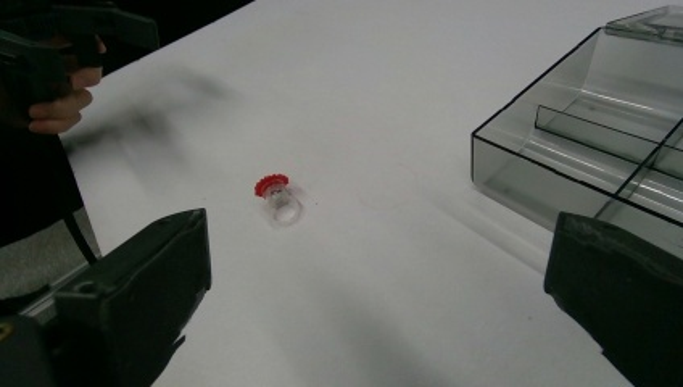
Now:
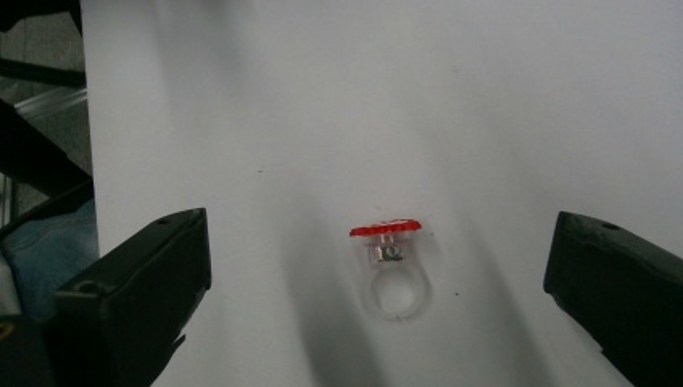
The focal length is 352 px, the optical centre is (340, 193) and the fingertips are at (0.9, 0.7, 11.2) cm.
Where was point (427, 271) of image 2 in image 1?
[299, 200]
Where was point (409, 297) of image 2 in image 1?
[293, 212]
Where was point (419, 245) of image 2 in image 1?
[293, 193]
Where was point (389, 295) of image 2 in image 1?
[282, 216]
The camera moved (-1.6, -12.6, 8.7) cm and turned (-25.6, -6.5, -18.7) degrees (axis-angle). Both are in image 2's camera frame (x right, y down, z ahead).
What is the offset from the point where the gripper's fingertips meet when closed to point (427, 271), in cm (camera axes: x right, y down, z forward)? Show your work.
Same point in image 1: (299, 200)
Lens distortion: small
With the camera's turn undone = (299, 200) rotated by (25.6, 6.5, 18.7) degrees = (364, 28)
Parallax in y = 28 - 271 = -243 px
Pixels from centre = 28 - 193 = -165 px
Depth = (focal length * move down - pixels from centre * move ahead) / parallax = (352 * (-12.6) - (-165) * 8.7) / (-243) = (-4435.2 - (-1435.5)) / (-243) = -2999.7 / (-243) = 12.3 cm
Right of the camera = (x - centre x) * depth / focal length = (427 - 340) * 12.3 / 352 = 3.0 cm
Down from the camera = (y - centre y) * depth / focal length = (271 - 193) * 12.3 / 352 = 2.7 cm
Offset = (right, down, depth) - fingertips = (3.0, 2.7, 12.3) - (0.9, 0.7, 11.2) = (2.1, 2.0, 1.1) cm
Between the fingers? no
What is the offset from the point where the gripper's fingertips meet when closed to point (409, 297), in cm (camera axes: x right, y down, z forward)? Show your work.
Same point in image 1: (293, 212)
Lens distortion: small
With the camera's turn undone = (293, 212) rotated by (25.6, 6.5, 18.7) degrees = (354, 39)
Parallax in y = 39 - 297 = -258 px
Pixels from centre = 39 - 193 = -154 px
Depth = (focal length * move down - pixels from centre * move ahead) / parallax = (352 * (-12.6) - (-154) * 8.7) / (-258) = (-4435.2 - (-1339.8)) / (-258) = -3095.4 / (-258) = 12.0 cm
Right of the camera = (x - centre x) * depth / focal length = (409 - 340) * 12.0 / 352 = 2.4 cm
Down from the camera = (y - centre y) * depth / focal length = (297 - 193) * 12.0 / 352 = 3.5 cm
Offset = (right, down, depth) - fingertips = (2.4, 3.5, 12.0) - (0.9, 0.7, 11.2) = (1.5, 2.8, 0.8) cm
Between the fingers? no
